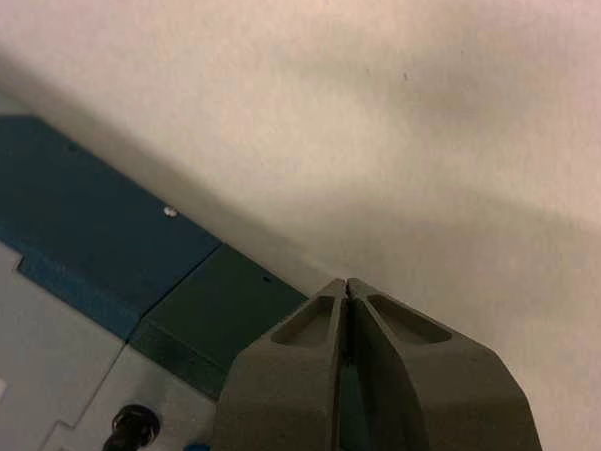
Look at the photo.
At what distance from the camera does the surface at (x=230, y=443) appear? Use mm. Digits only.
70
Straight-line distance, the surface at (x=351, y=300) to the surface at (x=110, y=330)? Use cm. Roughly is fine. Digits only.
7
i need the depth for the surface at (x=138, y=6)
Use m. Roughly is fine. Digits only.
0.18
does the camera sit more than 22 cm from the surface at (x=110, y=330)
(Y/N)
N
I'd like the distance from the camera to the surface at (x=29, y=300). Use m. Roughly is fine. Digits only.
0.13
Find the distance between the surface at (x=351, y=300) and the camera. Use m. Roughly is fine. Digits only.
0.13
